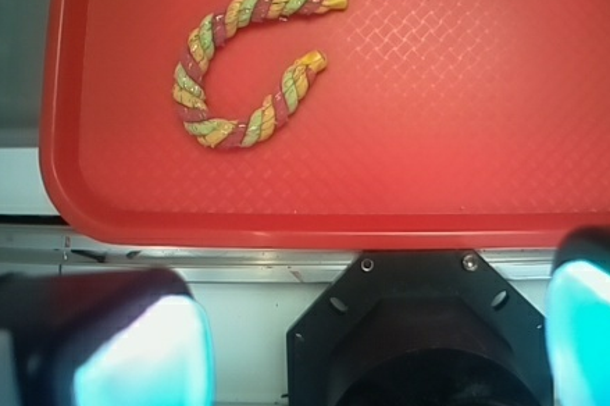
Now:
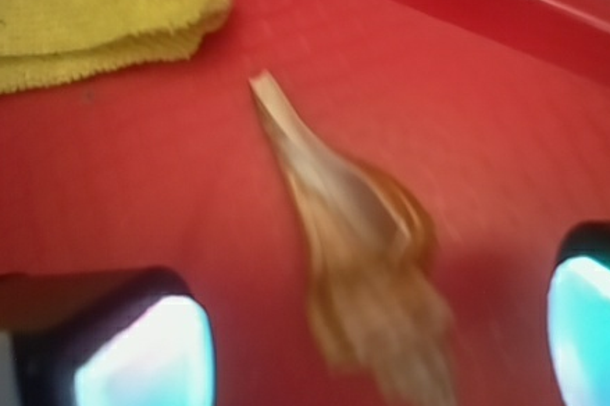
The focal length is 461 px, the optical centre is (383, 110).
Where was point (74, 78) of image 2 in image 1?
out of view
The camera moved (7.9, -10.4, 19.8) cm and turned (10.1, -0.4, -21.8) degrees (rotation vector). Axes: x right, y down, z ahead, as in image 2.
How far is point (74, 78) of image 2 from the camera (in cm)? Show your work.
Match in image 1: out of view, so can't triangulate
Estimated depth ≈ 13.0 cm
